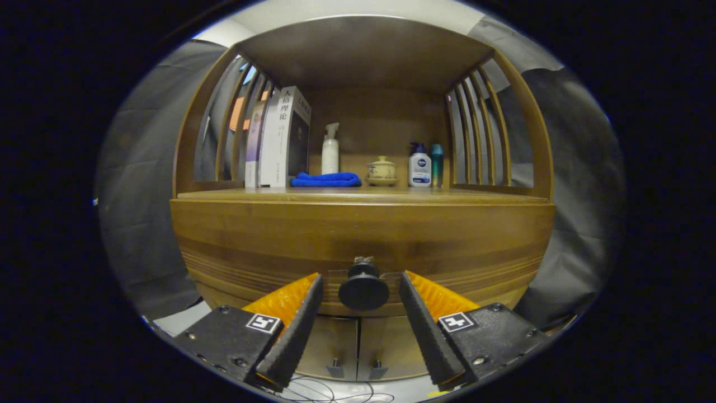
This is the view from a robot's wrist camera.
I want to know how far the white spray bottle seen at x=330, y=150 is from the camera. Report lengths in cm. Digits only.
44.0
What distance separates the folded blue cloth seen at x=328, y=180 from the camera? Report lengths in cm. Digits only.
35.3
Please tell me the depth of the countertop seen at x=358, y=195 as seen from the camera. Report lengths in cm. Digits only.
15.7
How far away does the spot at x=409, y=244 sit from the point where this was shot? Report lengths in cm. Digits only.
14.9
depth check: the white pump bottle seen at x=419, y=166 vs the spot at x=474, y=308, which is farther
white pump bottle seen at x=419, y=166
